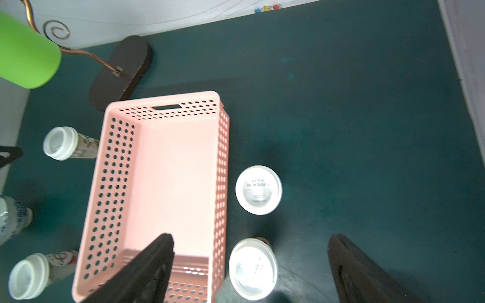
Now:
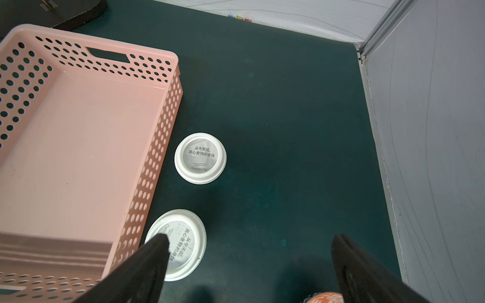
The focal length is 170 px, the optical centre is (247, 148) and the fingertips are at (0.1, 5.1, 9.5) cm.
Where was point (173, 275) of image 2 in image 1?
[256, 297]
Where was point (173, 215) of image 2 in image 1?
[245, 247]
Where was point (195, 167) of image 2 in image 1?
[255, 199]
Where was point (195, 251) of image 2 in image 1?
[270, 275]
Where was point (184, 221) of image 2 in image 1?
[256, 252]
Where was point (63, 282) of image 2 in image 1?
[184, 289]
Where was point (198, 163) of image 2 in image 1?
[257, 195]
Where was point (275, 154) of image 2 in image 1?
[332, 161]
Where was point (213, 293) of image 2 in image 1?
[290, 298]
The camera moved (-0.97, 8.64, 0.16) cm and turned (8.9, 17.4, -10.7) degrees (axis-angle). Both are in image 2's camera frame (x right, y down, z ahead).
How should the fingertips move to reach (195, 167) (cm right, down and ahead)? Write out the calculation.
Match in image 1: (255, 199)
Lens distortion: small
With the camera's turn undone = (255, 199) rotated by (-8.9, -17.4, 10.7) degrees = (188, 228)
Parallax in y = 228 - 167 = 61 px
Pixels from centre = 228 - 148 = 80 px
Depth = (focal length * move down - pixels from centre * move ahead) / parallax = (170 * 8.64 - 80 * 0.16) / 61 = (1468.8 - 12.8) / 61 = 1456 / 61 = 23.9 cm
Right of the camera ≈ -7.3 cm
Down from the camera ≈ 2.5 cm
From the fingertips = (right, down, depth) - fingertips = (-7.3, 2.5, 23.9) - (0.1, 5.1, 9.5) = (-7.4, -2.6, 14.4) cm
Between the fingers? no
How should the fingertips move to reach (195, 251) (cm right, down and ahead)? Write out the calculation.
Match in image 1: (270, 275)
Lens distortion: small
With the camera's turn undone = (270, 275) rotated by (-8.9, -17.4, 10.7) degrees = (186, 324)
Parallax in y = 324 - 251 = 73 px
Pixels from centre = 324 - 148 = 176 px
Depth = (focal length * move down - pixels from centre * move ahead) / parallax = (170 * 8.64 - 176 * 0.16) / 73 = (1468.8 - 28.16) / 73 = 1440.64 / 73 = 19.7 cm
Right of the camera ≈ -6.0 cm
Down from the camera ≈ 11.2 cm
From the fingertips = (right, down, depth) - fingertips = (-6.0, 11.2, 19.7) - (0.1, 5.1, 9.5) = (-6.1, 6.1, 10.2) cm
Between the fingers? no
